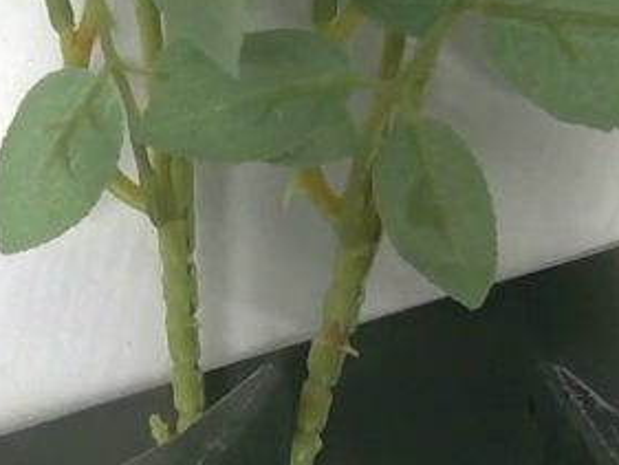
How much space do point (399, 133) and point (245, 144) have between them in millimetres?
22

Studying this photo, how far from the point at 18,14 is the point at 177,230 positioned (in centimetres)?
5.3

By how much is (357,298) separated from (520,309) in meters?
0.03

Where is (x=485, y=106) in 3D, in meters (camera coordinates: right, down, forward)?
(0.032, -0.022, 0.152)

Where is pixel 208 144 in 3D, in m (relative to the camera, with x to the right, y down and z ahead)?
(-0.014, -0.012, 0.127)

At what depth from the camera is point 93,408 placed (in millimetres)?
172

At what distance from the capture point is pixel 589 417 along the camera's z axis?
0.11 metres

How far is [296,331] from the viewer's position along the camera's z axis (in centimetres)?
16.3

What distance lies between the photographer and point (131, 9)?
0.502 ft

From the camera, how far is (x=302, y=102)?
125mm

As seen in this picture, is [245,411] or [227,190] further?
[227,190]

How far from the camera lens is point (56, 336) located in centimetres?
17.3

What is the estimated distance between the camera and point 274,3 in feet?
0.51

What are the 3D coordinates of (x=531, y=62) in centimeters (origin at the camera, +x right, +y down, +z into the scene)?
(2.9, -2.2, 11.1)

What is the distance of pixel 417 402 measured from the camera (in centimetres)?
15.9

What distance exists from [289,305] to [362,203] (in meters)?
0.04

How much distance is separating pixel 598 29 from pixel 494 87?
0.147 ft

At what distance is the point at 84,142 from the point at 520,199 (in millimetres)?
75

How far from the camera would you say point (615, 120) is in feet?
0.36
